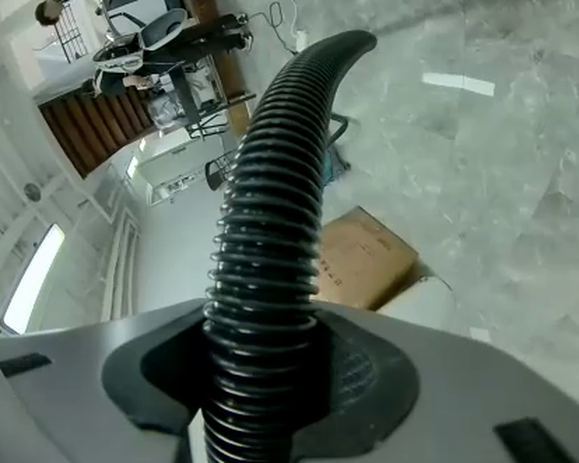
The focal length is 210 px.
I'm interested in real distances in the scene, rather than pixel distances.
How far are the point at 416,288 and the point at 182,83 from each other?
264.1 cm

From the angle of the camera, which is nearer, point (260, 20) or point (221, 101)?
point (260, 20)

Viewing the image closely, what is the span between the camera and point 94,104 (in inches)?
86.33

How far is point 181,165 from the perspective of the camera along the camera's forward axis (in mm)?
4228

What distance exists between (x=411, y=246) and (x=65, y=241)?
3.22 m

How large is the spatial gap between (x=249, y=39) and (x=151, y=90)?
2432 millimetres

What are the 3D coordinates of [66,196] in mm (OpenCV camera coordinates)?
(-3010, -347, 1937)

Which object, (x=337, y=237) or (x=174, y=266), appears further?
(x=174, y=266)

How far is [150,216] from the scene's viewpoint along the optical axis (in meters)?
3.57

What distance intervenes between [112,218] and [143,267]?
913 millimetres

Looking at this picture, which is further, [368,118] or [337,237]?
[337,237]

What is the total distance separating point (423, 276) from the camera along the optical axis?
131.7cm

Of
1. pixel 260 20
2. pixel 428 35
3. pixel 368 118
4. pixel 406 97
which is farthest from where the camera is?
pixel 260 20

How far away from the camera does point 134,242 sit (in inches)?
116.26

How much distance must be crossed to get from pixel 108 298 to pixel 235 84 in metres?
3.01

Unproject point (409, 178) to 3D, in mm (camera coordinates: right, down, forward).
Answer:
(643, -263, 1048)

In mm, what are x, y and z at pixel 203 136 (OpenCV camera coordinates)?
(-1442, -1589, 3137)

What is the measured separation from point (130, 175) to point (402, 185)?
5.17 meters

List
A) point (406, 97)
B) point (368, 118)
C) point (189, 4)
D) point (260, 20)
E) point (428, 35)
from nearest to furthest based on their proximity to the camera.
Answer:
point (428, 35), point (406, 97), point (368, 118), point (260, 20), point (189, 4)

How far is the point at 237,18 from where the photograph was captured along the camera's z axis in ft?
4.29

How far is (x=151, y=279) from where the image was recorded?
2.54m

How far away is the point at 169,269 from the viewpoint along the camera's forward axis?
2.61 m

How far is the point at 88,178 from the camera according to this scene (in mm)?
2309
